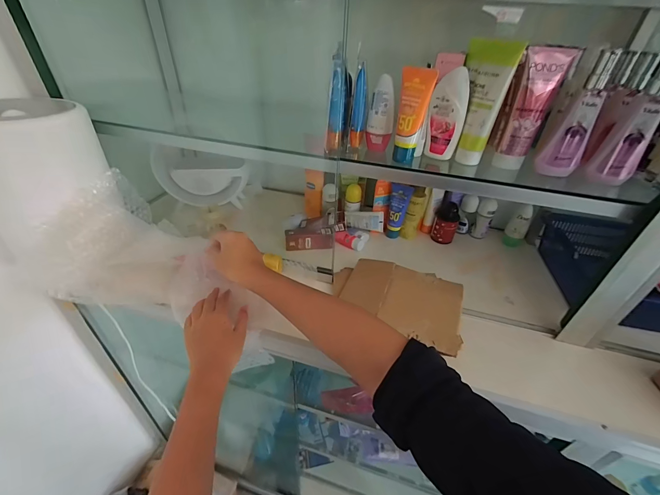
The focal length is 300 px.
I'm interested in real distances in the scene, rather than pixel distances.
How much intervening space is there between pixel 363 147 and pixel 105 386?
1032mm

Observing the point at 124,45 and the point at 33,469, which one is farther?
the point at 33,469

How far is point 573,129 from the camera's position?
0.414 meters

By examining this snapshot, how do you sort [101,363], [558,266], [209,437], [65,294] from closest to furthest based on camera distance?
[209,437] < [65,294] < [558,266] < [101,363]

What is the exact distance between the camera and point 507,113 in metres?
0.449

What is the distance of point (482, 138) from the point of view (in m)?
0.447

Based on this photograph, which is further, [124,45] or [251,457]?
[251,457]

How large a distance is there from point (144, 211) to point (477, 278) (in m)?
0.690

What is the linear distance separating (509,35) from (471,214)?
40.0 cm

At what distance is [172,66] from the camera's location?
0.775m

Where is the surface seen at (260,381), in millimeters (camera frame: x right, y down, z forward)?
(-279, 538, 1199)

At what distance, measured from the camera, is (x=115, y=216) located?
523 mm

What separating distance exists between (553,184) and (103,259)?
2.458 feet

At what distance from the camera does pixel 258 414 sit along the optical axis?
3.812 feet

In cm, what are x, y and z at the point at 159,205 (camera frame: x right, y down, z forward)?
(-43.2, -10.6, 75.9)

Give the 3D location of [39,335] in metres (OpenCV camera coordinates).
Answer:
(-0.758, 0.229, 0.784)

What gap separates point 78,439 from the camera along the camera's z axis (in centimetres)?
87.4

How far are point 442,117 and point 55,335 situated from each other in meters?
1.066

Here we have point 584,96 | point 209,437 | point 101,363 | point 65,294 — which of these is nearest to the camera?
point 209,437

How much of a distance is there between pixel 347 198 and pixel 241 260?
1.187 ft

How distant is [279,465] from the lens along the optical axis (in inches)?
44.12

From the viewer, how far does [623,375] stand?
491mm

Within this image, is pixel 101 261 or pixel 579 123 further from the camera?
pixel 101 261
